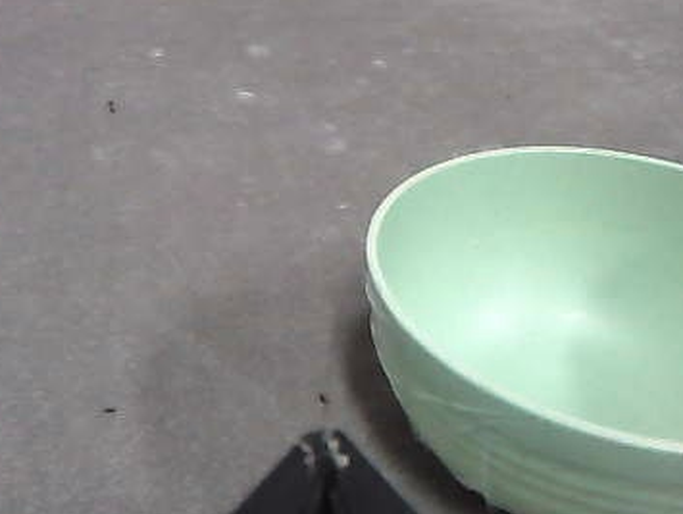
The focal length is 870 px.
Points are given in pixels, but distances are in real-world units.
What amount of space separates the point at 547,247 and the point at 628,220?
30 mm

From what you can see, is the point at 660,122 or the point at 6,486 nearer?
the point at 6,486

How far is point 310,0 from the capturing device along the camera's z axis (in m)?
0.688

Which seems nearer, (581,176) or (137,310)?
(581,176)

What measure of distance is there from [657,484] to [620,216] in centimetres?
14.2

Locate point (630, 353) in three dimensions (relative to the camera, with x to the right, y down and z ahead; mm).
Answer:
(105, 35, 320)

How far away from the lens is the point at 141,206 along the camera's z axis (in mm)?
412

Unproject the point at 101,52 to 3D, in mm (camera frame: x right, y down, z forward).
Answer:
(-157, -133, 572)

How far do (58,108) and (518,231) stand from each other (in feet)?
0.965

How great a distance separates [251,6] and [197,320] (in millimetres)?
392

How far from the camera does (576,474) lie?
0.683ft

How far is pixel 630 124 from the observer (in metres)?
0.528

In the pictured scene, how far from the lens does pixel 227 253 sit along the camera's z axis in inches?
15.16

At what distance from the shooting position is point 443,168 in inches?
11.87

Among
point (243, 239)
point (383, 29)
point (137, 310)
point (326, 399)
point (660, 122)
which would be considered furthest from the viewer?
point (383, 29)

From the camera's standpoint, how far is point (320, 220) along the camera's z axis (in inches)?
16.25

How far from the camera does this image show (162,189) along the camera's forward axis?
42.8 cm

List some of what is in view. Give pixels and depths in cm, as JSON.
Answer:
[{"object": "green bowl", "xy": [639, 339], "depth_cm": 32.1}]
